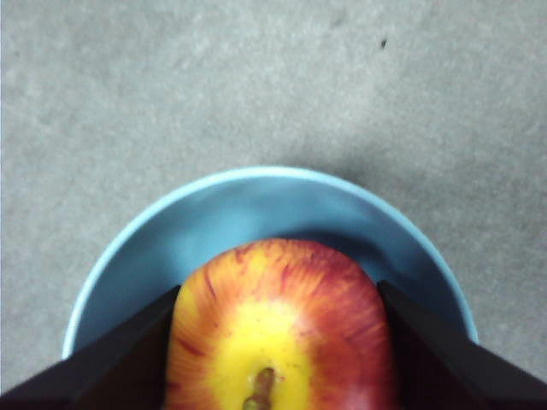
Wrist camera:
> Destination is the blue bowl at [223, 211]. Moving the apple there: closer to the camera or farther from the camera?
farther
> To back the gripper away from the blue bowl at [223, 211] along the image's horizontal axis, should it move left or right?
right
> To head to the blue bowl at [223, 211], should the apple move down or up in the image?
up
